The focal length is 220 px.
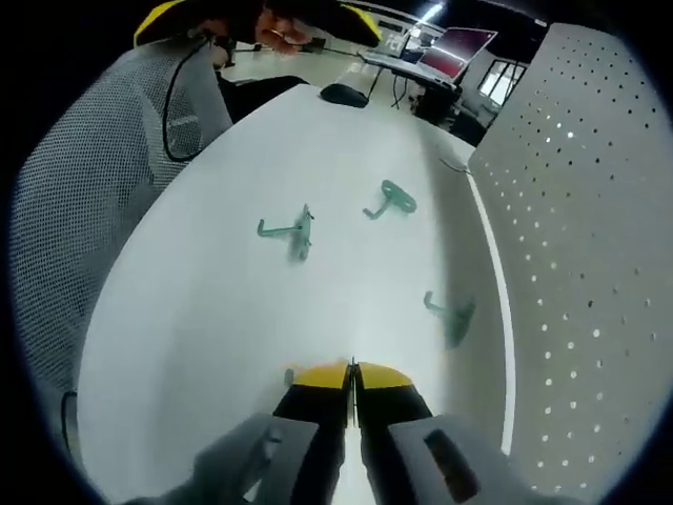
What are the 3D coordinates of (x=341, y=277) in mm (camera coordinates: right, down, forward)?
(-6, 14, 167)

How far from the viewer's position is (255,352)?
12.0 centimetres

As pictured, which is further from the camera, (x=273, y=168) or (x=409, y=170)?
(x=409, y=170)

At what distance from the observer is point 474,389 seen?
0.14 meters

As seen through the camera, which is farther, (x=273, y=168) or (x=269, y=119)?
(x=269, y=119)

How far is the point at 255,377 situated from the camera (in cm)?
11.2

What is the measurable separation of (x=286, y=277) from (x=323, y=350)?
5.8 centimetres

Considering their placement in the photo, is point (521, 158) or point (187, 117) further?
point (521, 158)

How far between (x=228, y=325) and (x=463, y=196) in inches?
12.78

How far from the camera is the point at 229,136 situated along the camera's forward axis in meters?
0.23

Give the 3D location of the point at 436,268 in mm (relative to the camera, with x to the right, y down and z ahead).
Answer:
(82, 10, 198)

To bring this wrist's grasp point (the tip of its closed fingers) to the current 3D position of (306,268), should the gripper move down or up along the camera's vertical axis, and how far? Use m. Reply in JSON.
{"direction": "up", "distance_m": 0.047}

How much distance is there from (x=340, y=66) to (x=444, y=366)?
5267 mm

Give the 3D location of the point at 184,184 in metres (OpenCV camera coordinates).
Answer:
(-0.167, -0.074, 0.171)

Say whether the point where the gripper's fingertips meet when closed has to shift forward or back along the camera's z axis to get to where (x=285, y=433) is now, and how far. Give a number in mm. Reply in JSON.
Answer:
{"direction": "back", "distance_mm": 80}

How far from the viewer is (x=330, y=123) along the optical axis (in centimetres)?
30.1

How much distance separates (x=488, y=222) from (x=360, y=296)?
219 millimetres

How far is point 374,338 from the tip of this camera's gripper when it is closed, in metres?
0.02

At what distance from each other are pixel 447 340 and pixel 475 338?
0.116 ft

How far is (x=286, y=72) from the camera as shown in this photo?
8.196 feet

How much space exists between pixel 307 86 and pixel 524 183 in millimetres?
479

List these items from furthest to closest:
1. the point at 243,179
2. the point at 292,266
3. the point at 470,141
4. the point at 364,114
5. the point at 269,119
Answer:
the point at 470,141, the point at 364,114, the point at 269,119, the point at 243,179, the point at 292,266

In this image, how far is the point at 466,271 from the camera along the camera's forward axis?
208 mm

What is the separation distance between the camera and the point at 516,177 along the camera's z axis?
209 mm

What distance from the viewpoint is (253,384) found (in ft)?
0.36

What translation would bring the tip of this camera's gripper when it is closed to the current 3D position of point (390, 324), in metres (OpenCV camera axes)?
(0.019, -0.007, 0.029)

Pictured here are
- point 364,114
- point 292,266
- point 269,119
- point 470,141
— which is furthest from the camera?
point 470,141
